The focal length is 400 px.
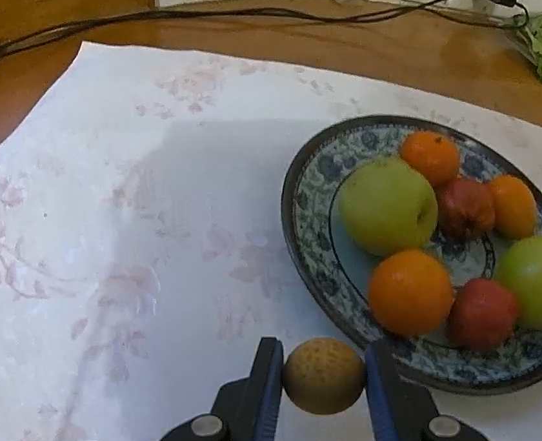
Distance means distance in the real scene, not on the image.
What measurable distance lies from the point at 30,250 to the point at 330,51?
30.0cm

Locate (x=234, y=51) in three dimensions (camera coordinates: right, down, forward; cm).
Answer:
(-3.5, -14.9, 32.7)

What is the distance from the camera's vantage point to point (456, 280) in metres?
0.181

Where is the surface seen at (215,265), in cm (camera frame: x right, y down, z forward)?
(-2.5, 2.0, 17.7)

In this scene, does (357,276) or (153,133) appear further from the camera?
(153,133)

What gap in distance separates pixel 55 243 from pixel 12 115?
0.150m

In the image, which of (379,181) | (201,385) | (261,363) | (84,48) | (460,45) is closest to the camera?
(261,363)

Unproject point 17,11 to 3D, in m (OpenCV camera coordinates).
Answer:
(-0.261, -0.212, 0.298)

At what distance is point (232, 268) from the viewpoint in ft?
0.580

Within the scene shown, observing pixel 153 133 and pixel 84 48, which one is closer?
pixel 153 133

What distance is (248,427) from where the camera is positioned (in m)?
0.075

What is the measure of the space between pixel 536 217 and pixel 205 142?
0.198m

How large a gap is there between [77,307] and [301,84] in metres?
0.223

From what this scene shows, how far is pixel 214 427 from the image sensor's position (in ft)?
0.239

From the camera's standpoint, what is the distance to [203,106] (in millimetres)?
255

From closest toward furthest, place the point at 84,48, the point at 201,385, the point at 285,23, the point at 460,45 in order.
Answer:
the point at 201,385
the point at 84,48
the point at 285,23
the point at 460,45

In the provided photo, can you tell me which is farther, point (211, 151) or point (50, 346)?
point (211, 151)

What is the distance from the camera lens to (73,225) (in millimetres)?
182

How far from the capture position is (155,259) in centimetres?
17.5

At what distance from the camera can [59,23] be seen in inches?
13.05

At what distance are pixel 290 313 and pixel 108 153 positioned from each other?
13.9 cm

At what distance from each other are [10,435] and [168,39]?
330mm

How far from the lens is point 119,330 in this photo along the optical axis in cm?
15.2
